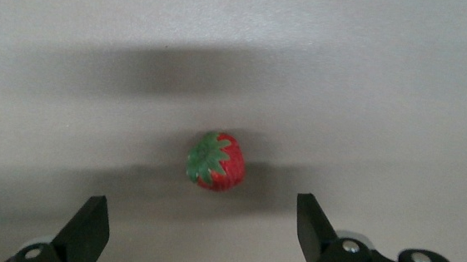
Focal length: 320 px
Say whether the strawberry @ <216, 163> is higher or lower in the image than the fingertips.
higher

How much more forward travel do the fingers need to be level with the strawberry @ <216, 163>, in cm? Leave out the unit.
1.3

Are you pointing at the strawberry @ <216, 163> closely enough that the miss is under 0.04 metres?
yes

